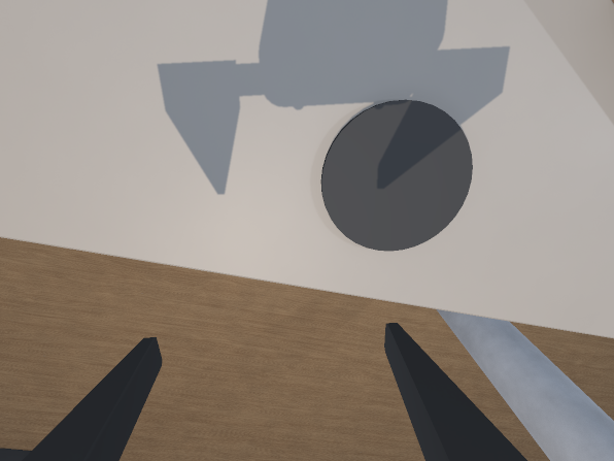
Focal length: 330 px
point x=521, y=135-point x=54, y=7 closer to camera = point x=54, y=7
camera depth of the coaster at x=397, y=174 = 0.193m
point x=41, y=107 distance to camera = 0.171m
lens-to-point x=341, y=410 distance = 1.154m
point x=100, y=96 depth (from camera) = 0.171m
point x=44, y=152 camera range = 0.178m
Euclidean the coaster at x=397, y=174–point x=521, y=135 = 0.076m
